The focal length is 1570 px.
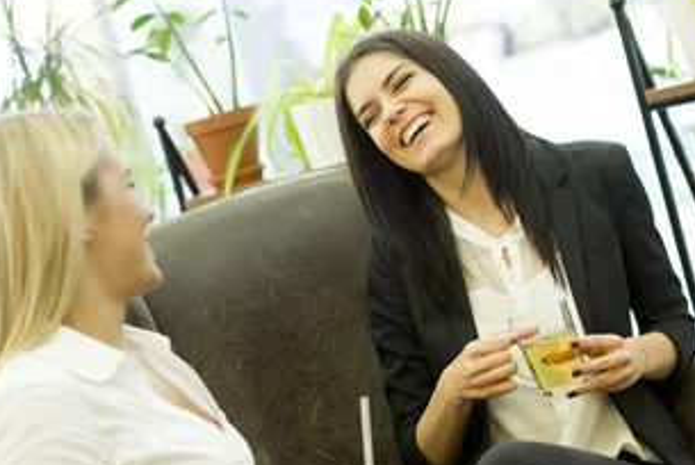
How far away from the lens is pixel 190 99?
4.46 meters

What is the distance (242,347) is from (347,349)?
18 cm

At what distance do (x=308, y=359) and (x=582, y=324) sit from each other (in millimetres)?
507

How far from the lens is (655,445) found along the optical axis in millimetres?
2405

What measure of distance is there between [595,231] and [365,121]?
0.41 m

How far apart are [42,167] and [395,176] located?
919mm

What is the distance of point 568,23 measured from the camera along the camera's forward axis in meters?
3.80

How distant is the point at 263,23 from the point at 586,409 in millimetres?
2083

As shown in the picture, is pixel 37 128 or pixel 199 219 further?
pixel 199 219

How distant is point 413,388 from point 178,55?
6.60ft

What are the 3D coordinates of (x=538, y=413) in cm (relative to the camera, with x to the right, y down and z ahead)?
(30, 29, 248)

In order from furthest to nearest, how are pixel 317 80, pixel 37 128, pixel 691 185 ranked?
pixel 317 80 > pixel 691 185 > pixel 37 128

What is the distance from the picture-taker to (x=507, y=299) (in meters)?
2.53

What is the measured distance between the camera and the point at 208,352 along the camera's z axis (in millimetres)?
2708

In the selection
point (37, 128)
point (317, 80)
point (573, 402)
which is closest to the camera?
point (37, 128)

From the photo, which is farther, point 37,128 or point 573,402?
point 573,402

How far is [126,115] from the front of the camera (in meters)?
3.99

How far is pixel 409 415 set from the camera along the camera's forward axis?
2.54 m

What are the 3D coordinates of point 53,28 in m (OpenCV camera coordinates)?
(-0.81, -0.56, 4.37)

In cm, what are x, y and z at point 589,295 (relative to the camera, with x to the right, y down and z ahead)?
(38, 10, 250)

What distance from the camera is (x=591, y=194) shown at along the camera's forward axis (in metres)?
2.55

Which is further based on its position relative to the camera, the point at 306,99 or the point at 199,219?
the point at 306,99

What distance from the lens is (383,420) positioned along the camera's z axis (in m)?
2.73
